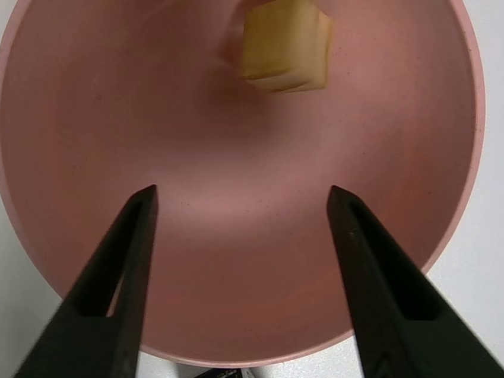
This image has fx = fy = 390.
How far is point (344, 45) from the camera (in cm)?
15.4
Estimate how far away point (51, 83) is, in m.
0.132
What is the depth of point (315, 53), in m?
0.134
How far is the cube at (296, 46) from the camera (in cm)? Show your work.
Real span ≈ 3.2 cm
Edges: (241, 46), (329, 46)
Span in pixels = 329 - 241 = 88 px
Depth = focal length · real span / span in pixels = 390 · 3.2 / 88 = 14.2 cm
